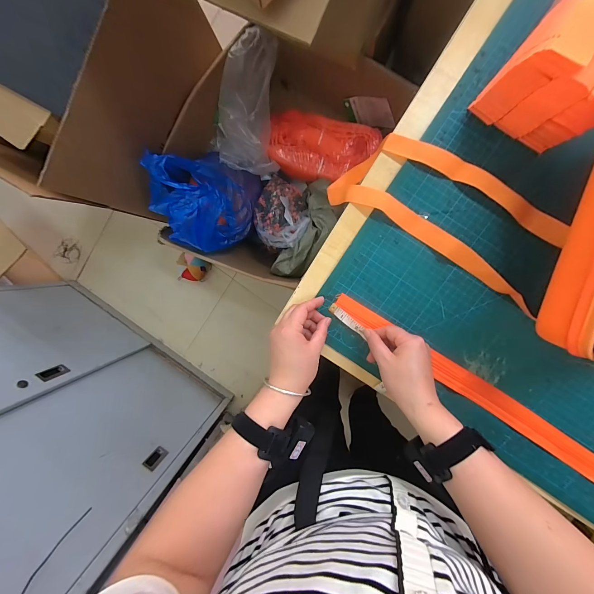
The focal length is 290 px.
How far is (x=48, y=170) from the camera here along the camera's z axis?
63.9 centimetres

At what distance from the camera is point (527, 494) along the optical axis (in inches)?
10.37

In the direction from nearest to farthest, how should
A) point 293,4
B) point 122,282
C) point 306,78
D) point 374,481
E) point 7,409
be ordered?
point 374,481 < point 293,4 < point 7,409 < point 306,78 < point 122,282

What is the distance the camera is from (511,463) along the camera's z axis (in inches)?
16.08

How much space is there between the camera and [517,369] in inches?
15.46

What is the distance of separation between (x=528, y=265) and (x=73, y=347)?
1.27m

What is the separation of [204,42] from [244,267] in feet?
2.15

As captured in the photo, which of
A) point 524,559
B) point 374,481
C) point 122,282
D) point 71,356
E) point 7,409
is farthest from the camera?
point 122,282

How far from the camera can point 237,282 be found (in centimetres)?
125.2

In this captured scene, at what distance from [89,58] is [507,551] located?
101.1cm

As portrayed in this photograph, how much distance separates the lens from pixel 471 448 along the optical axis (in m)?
0.29

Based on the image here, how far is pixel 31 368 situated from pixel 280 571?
1000 millimetres

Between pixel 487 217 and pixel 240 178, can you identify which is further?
pixel 240 178

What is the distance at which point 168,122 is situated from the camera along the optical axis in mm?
872

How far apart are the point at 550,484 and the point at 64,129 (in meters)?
1.10

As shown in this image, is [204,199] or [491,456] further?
[204,199]

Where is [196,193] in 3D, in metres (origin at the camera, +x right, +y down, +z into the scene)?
(-0.273, -0.282, 0.781)

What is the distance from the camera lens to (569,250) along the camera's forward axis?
0.27 meters

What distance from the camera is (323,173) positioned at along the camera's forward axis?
3.413 feet

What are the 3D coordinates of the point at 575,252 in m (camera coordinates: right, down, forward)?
(0.259, -0.041, 0.267)

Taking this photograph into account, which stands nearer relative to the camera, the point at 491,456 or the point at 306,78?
the point at 491,456

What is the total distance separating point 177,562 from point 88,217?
4.468ft

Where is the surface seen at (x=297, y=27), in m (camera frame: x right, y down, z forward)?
(0.000, -0.386, 0.412)
